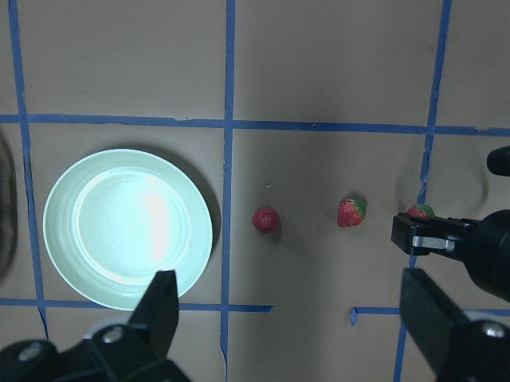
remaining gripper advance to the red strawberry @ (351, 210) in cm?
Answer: about 27.0 cm
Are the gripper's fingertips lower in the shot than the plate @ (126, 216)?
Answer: yes
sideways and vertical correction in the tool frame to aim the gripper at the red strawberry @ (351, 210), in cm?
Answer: right 8.7 cm, down 4.1 cm
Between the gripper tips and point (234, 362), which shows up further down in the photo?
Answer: point (234, 362)
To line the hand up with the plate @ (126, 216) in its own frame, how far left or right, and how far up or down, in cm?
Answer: left 18.1 cm, down 5.4 cm
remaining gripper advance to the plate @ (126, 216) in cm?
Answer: about 28.2 cm
